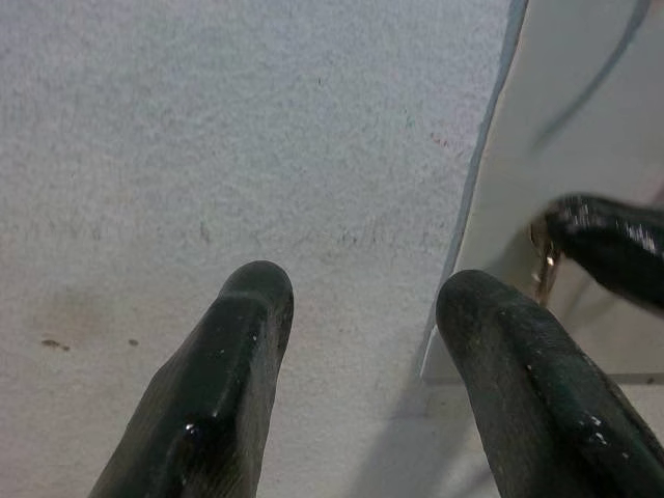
Input: How far is the point at (98,254) from where the picture was taken?
Output: 0.138 metres
Input: What's the z-distance of the point at (321,64) from the camera?
Output: 0.126 metres
Input: Give the range difference of the point at (552,156) relative to the point at (101,169).
Output: 0.023 metres
Input: Distance, the point at (101,169) to the point at (527,277)?
Output: 0.160 metres
